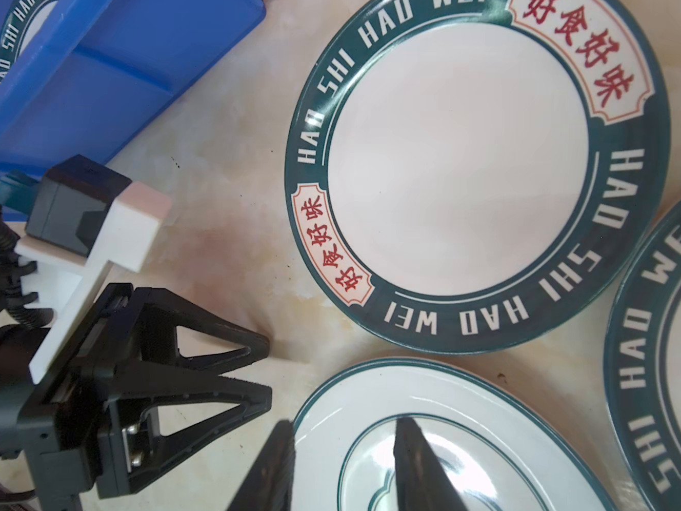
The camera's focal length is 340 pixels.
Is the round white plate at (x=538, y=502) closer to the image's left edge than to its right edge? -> no
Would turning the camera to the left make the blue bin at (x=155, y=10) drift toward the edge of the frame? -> no
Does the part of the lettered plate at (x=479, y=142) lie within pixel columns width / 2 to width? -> yes
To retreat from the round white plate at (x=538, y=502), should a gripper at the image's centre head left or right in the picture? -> left
